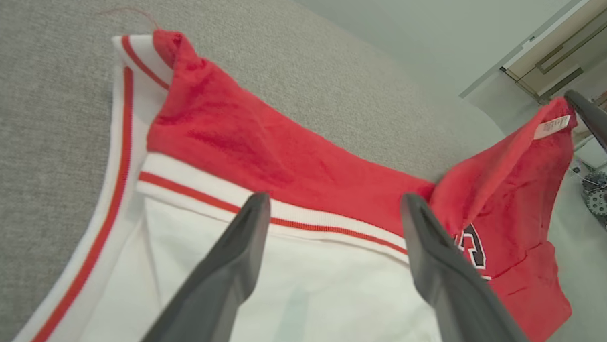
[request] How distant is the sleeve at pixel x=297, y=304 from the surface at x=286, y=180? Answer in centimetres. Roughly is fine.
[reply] Around 6 cm.
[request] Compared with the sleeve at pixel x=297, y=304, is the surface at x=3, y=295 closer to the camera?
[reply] Yes.
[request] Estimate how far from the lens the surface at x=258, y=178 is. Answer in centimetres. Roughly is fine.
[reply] Around 16 cm.
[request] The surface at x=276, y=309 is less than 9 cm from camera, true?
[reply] No.
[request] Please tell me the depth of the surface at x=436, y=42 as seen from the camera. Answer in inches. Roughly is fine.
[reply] Around 30 in.
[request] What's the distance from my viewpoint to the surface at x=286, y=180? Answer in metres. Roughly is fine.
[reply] Around 0.17 m.
